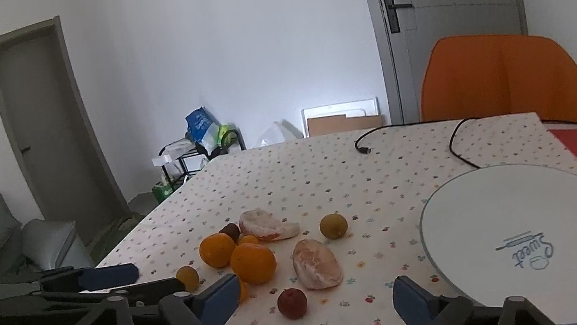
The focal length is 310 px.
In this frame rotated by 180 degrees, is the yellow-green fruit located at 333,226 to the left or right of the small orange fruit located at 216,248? left
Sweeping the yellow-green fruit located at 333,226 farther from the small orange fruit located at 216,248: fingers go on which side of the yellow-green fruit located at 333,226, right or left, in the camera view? left
